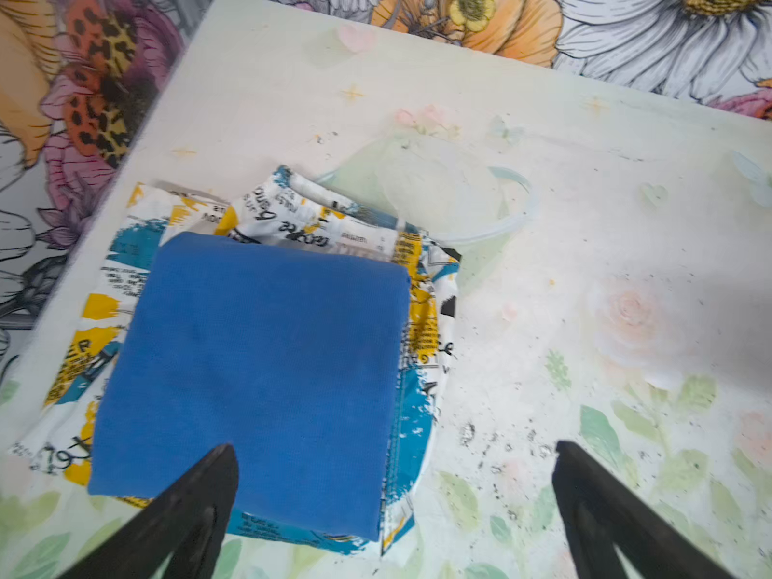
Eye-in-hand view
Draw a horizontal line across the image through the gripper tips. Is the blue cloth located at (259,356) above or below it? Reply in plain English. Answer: In the image, the blue cloth located at (259,356) is above the gripper tips.
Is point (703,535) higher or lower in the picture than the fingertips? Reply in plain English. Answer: In the picture, point (703,535) appears lower than the fingertips.
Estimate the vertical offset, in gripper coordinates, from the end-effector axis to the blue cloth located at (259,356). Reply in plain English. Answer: It's 54 mm down in the gripper's frame.
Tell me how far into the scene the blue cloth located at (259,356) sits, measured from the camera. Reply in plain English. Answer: Roughly 219 mm.
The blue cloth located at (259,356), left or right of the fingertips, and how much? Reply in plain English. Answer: It comes to 91 mm to the left.
